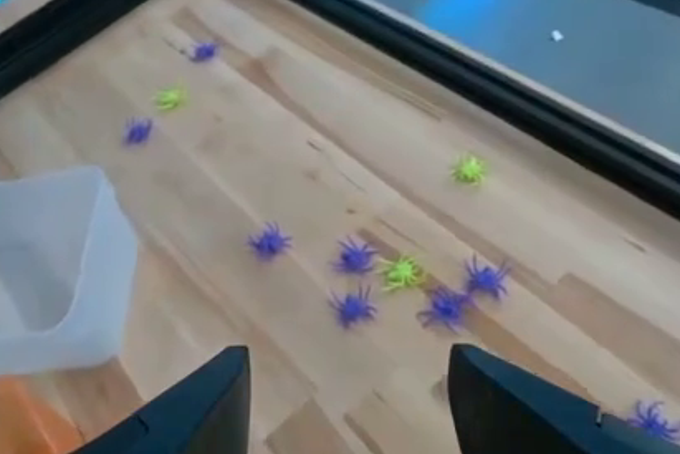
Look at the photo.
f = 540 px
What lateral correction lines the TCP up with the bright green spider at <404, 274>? Right: 5.2 centimetres
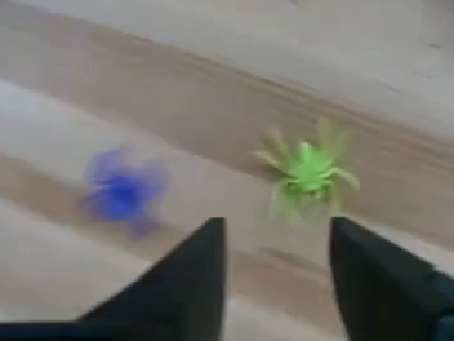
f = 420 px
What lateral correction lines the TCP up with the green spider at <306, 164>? Right: 1.0 centimetres
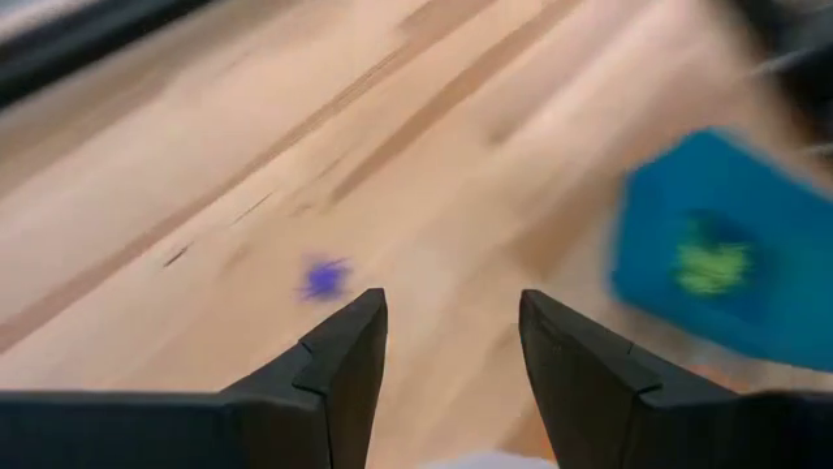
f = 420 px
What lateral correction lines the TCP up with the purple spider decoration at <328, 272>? Left: 6.4 centimetres
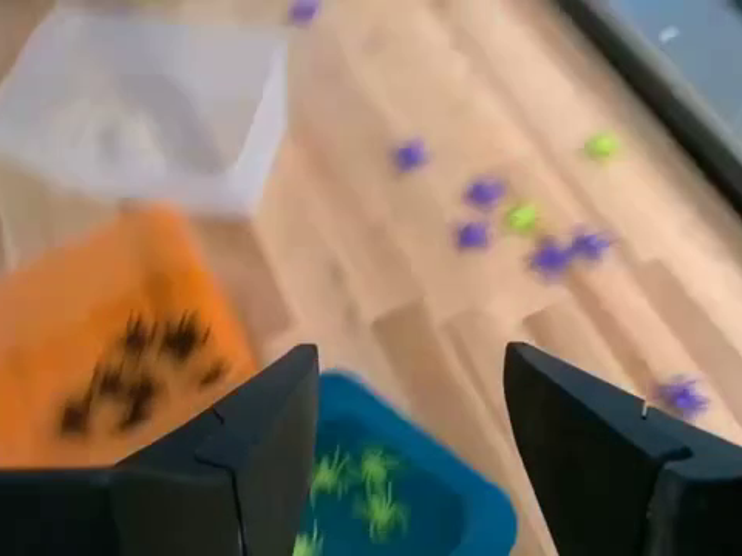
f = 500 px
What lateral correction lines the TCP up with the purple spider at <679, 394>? Right: 18.4 centimetres
